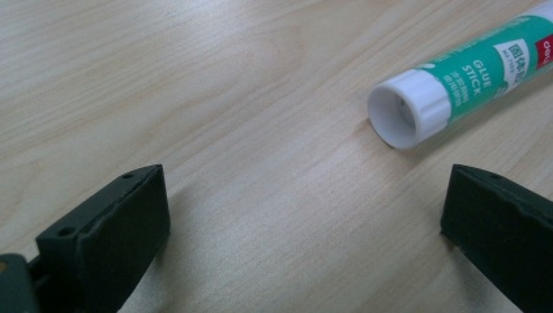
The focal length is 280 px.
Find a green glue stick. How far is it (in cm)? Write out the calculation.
Pixel: (425, 98)
Endpoints: (455, 49), (482, 104)
Span in the image = sqrt((482 - 455)^2 + (104 - 49)^2) = 61 px
Actual span ≈ 2.2 cm
Depth = focal length * actual span / span in the image = 280 * 2.2 / 61 = 10.1 cm
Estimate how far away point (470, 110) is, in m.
0.101
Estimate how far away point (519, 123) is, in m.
0.119
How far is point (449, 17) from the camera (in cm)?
14.8
